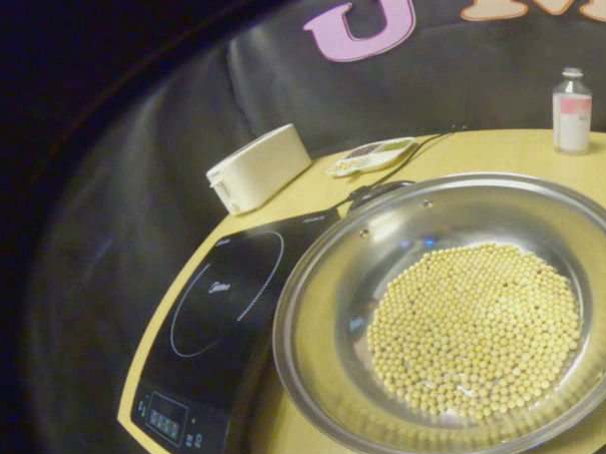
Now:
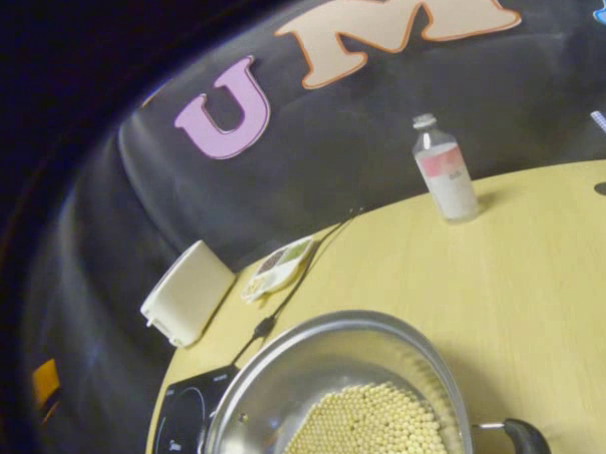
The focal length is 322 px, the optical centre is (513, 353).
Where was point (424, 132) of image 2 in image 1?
[570, 80]
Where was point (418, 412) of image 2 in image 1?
[544, 272]
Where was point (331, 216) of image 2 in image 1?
[432, 128]
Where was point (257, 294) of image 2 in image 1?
[346, 171]
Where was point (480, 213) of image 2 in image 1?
[587, 153]
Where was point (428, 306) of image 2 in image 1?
hidden
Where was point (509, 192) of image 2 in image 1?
out of view
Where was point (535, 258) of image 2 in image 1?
out of view
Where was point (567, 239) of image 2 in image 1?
out of view
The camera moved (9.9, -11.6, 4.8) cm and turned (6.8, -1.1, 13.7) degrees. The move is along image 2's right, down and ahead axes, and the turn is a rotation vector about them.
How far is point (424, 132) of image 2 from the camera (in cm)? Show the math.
Match in image 1: (570, 80)
Lens distortion: too large to triangulate
Estimated depth ~ 31.5 cm
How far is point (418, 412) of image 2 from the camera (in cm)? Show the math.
Match in image 1: (544, 272)
Lens distortion: too large to triangulate
Estimated depth ~ 26.4 cm
